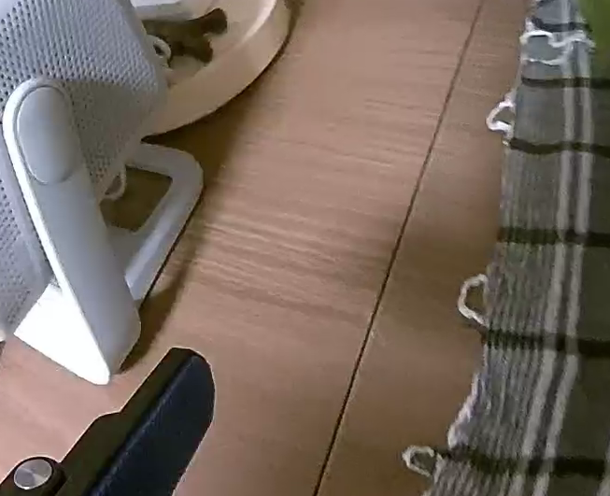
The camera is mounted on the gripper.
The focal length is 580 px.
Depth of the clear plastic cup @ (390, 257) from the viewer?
Not visible.
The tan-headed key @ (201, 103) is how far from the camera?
Tan-headed key not found.
please estimate depth for the wooden table @ (324, 209)
29.7 cm.
